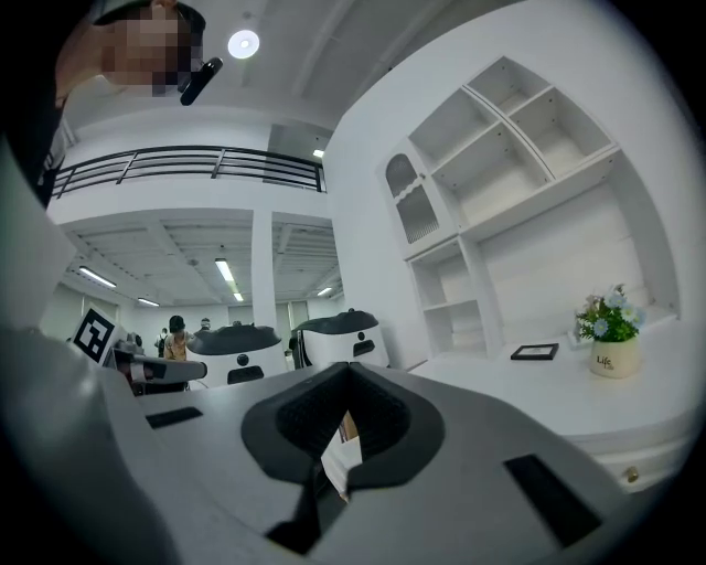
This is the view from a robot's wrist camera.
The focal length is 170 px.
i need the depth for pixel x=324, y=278 About 547.3 centimetres
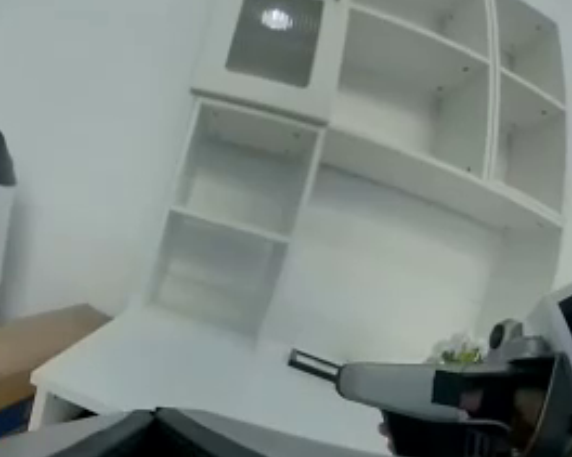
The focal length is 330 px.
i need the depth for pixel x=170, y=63 About 91.0 centimetres
